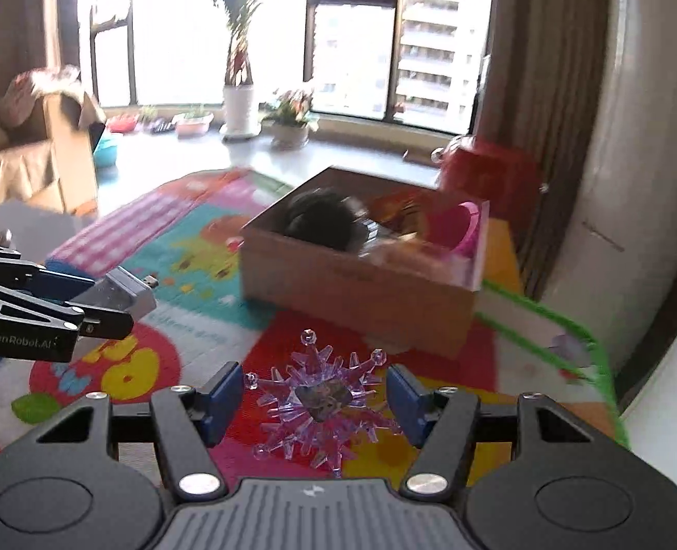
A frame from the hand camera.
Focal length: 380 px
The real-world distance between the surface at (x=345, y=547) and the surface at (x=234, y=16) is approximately 344 centimeters.
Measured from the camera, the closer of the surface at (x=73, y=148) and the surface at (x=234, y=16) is the surface at (x=73, y=148).
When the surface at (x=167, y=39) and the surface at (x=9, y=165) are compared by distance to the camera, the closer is the surface at (x=9, y=165).
